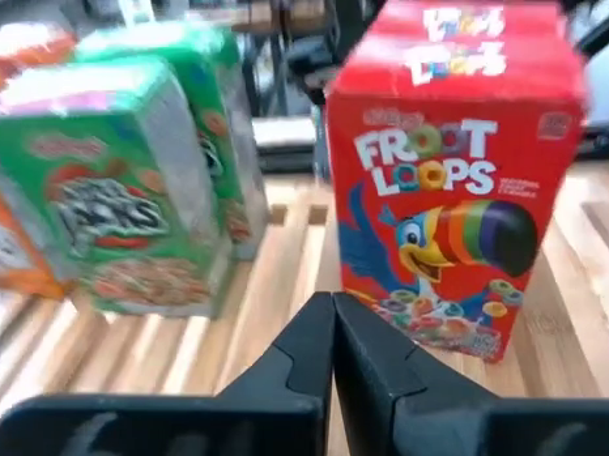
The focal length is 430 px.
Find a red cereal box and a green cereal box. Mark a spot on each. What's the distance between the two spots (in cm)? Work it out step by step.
Red cereal box: at (455, 126), depth ~ 12.5 cm
Green cereal box: at (86, 128), depth ~ 15.4 cm
Gap across the image ~ 12.4 cm
Depth gap = 15.4 - 12.5 = 2.9 cm
Straight-line distance = sqrt(gap across the image**2 + depth gap**2) = sqrt(12.4**2 + 2.9**2) = 12.7 cm
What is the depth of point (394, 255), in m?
0.165
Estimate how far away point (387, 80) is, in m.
0.132
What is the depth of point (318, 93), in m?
0.335
